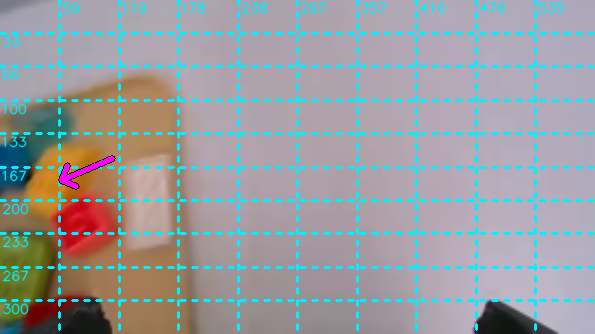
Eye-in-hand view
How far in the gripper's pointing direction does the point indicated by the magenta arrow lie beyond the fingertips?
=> 17.6cm
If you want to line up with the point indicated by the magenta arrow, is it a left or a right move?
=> Left
